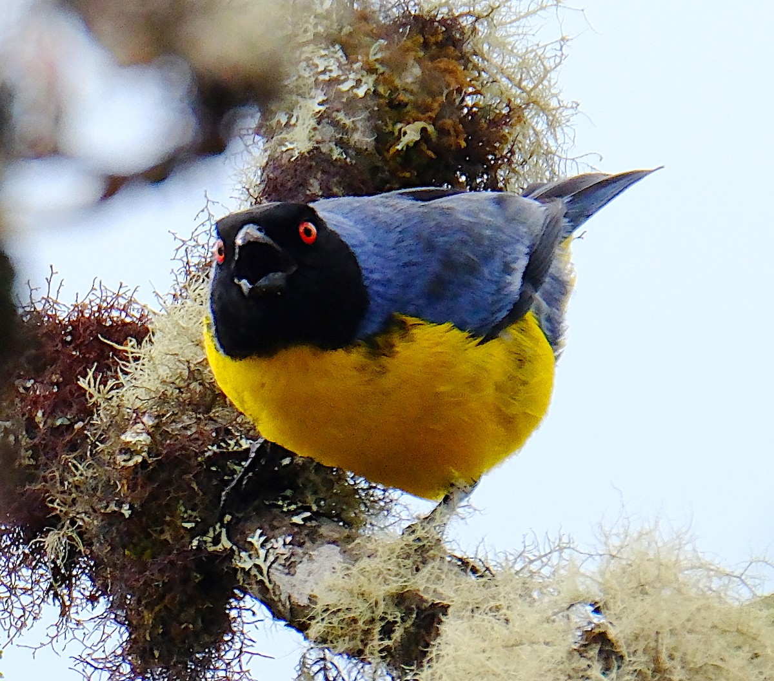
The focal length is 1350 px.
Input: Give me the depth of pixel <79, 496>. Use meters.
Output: 0.383 meters
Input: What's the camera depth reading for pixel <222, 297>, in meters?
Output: 0.363 meters
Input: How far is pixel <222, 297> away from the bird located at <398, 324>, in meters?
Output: 0.049 meters
